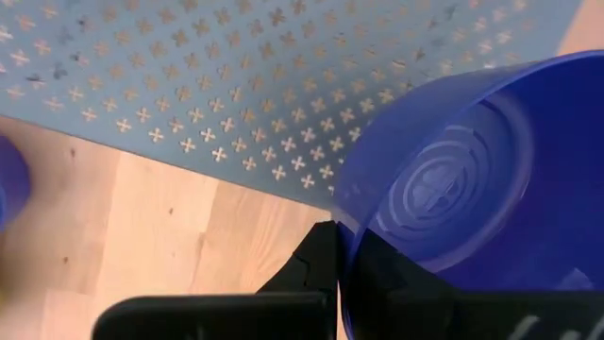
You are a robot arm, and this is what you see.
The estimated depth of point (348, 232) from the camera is 3 inches.
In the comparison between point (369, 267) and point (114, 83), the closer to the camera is point (369, 267).
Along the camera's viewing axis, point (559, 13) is 6 inches out.
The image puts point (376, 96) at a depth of 6 inches.
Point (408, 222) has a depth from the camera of 6 inches.
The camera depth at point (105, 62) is 5 inches.
